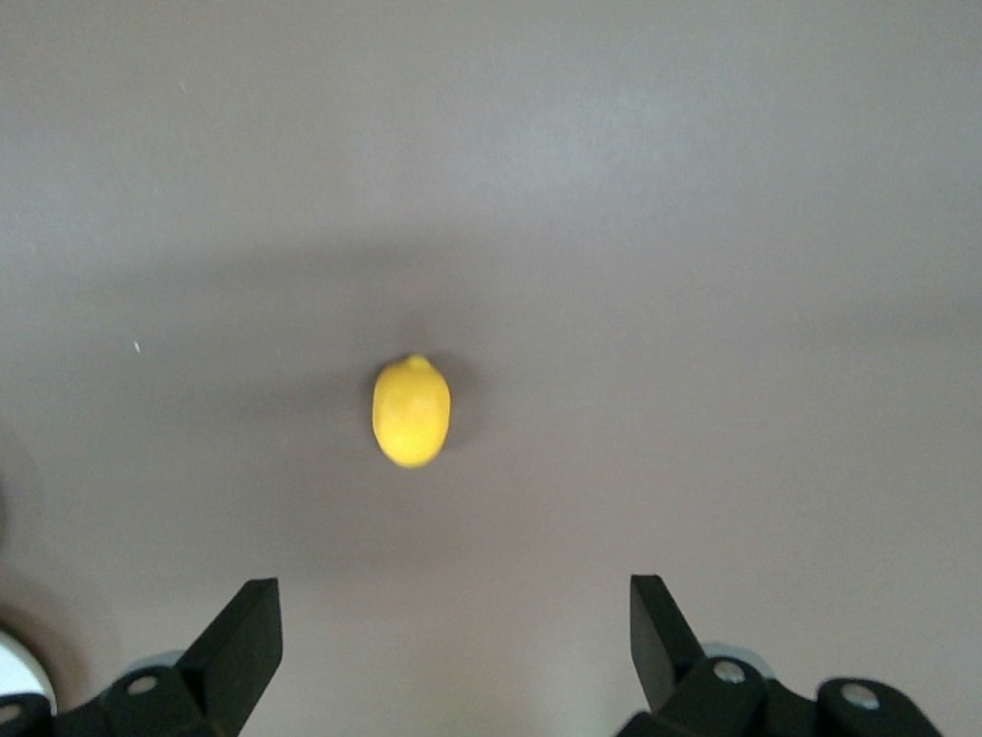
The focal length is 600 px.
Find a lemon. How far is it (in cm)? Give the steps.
Location: (410, 403)
Endpoints: (411, 355), (411, 467)
Span in the image = 467 - 355 = 112 px
Actual span ≈ 9.1 cm
Depth = focal length · actual span / span in the image = 600 · 9.1 / 112 = 48.8 cm
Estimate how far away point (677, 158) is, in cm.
47.5
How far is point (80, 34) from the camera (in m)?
0.438
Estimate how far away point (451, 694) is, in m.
0.613
